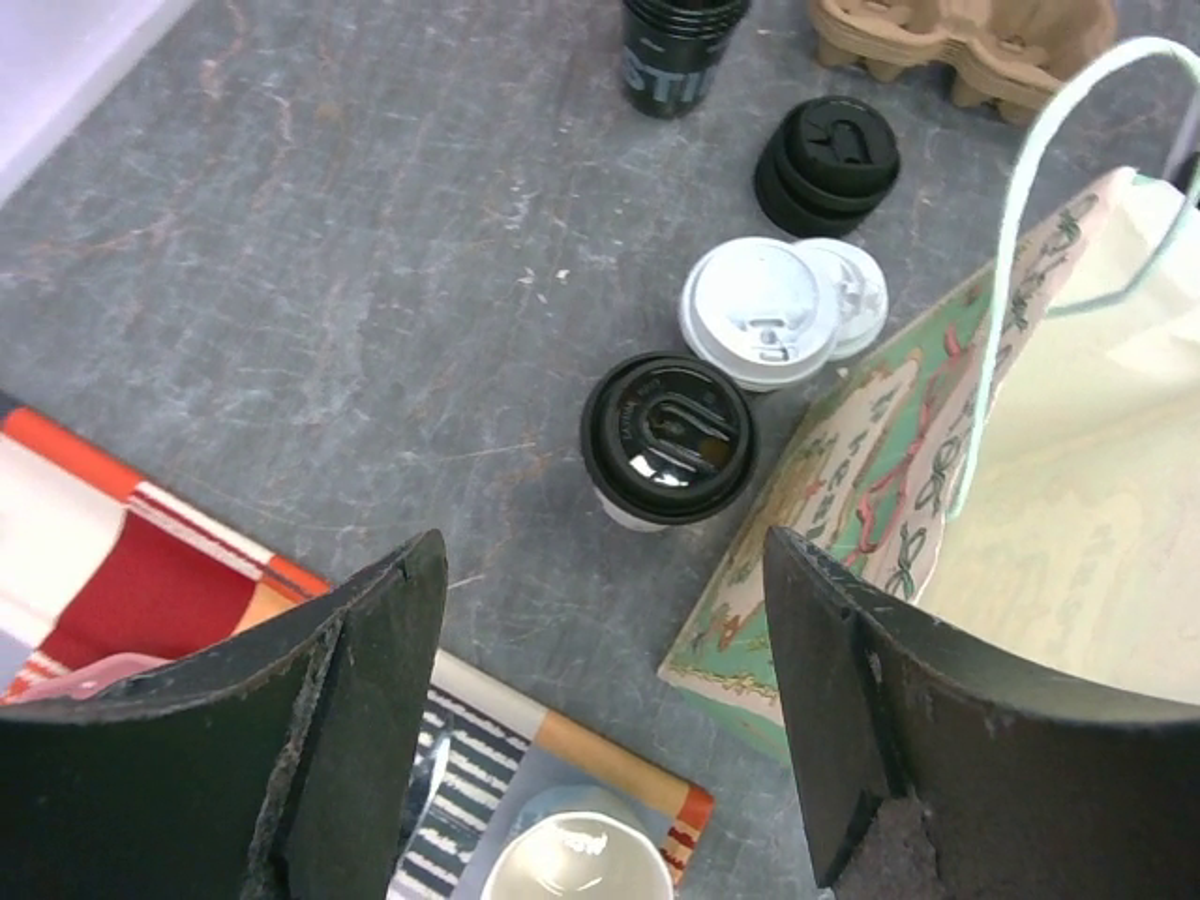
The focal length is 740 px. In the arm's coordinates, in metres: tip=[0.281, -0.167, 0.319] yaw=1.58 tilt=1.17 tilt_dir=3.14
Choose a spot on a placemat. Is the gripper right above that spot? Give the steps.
Placemat: pixel (115, 567)
Spot straight below the gripper: (595, 628)
Error right in the picture ≈ -0.286 m
Error up in the picture ≈ 0.035 m
Picture right, in the arm's axes = (cos(yaw), sin(yaw)) = (cos(1.58), sin(1.58)) = (-0.009, 1.000)
Picture up, in the arm's axes = (-sin(yaw), cos(yaw)) = (-1.000, -0.009)
Move = error right · picture right + error up · picture up = -0.286 · (-0.009, 1.000) + 0.035 · (-1.000, -0.009) = (-0.032, -0.286) m
New position = tip + move = (0.281, -0.167) + (-0.032, -0.286) = (0.249, -0.453) m
Distance to move = √((-0.032)² + (-0.286)²) = 0.288 m
Lined up (within 0.02 m)? 0.288 ≥ 0.02, so no
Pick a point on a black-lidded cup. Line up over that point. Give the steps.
Black-lidded cup: pixel (668, 435)
Spot straight below the gripper: (595, 628)
Error right in the picture ≈ 0.035 m
Error up in the picture ≈ 0.084 m
Picture right, in the arm's axes = (cos(yaw), sin(yaw)) = (cos(1.58), sin(1.58)) = (-0.009, 1.000)
Picture up, in the arm's axes = (-sin(yaw), cos(yaw)) = (-1.000, -0.009)
Move = error right · picture right + error up · picture up = 0.035 · (-0.009, 1.000) + 0.084 · (-1.000, -0.009) = (-0.084, 0.034) m
New position = tip + move = (0.281, -0.167) + (-0.084, 0.034) = (0.197, -0.133) m
Distance to move = √((-0.084)² + 0.034²) = 0.091 m
Lined up before moving (within 0.02 m)? 0.091 ≥ 0.02, so no
